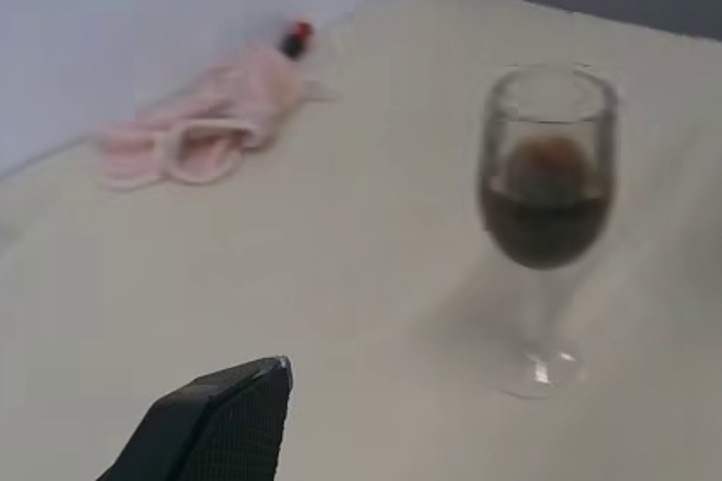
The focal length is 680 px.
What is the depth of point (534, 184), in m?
0.32
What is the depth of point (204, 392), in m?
0.08
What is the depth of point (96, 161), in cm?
58.5
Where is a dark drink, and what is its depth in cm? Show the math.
Location: (544, 206)
Edge pixels: (502, 248), (589, 161)
Size in pixels = sqrt((589 - 502)**2 + (248 - 161)**2) = 123 px
Actual size ~ 6.1 cm
Distance = focal length * actual size / size in pixels = 680 * 6.1 / 123 = 33.7 cm
